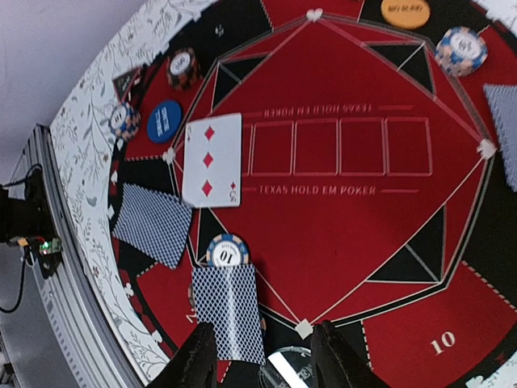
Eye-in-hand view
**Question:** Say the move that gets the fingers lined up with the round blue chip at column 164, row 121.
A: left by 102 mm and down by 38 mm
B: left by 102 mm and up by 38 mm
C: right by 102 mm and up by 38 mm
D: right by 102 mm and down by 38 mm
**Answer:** B

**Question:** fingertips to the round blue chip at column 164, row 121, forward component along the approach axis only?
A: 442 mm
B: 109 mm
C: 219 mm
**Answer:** C

